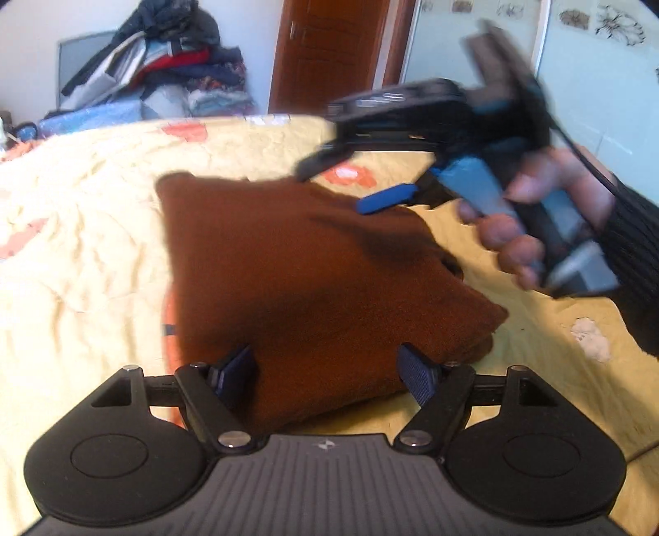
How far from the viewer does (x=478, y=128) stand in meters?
0.17

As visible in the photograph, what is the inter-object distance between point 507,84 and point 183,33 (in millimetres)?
1975

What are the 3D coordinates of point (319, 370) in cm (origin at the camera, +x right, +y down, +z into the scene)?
(-0.4, 4.8, 15.1)

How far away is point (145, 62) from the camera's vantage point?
4.056ft

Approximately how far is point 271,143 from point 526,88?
44.2 centimetres

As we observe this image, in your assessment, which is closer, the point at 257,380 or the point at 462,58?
the point at 257,380

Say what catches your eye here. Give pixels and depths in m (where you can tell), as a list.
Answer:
- yellow flowered bedspread [82, 231]: 0.241 m
- brown knit garment [313, 268]
- brown door [325, 54]: 2.079 m

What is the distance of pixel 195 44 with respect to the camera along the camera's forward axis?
4.367ft

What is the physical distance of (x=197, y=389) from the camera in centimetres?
8.2

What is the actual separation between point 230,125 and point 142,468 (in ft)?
2.12

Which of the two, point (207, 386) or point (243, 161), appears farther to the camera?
point (243, 161)

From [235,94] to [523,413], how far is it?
7.205 feet

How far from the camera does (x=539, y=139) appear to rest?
14.6 centimetres

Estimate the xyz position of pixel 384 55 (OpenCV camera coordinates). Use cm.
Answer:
(50.2, -190.4, 214.3)

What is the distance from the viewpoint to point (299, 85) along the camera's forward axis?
2.19 m

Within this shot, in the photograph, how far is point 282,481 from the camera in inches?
1.89

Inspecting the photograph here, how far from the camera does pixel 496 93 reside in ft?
0.47

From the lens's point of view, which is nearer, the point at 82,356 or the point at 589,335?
the point at 82,356
